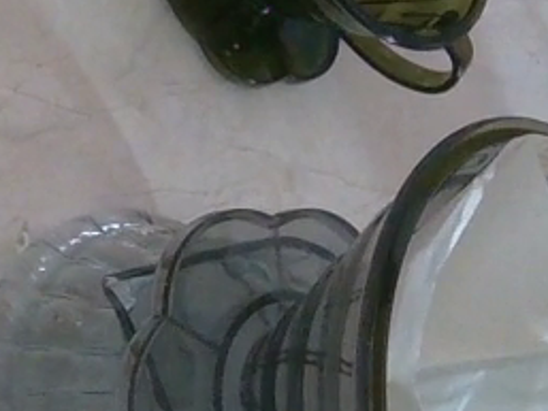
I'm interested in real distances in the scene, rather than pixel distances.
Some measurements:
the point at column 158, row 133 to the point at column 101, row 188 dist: 3.5 cm
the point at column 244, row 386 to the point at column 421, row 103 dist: 26.1 cm
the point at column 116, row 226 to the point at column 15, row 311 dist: 5.2 cm
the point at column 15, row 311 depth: 26.6 cm
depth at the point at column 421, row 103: 42.7 cm
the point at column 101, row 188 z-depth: 29.9 cm
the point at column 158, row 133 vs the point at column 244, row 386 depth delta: 12.4 cm
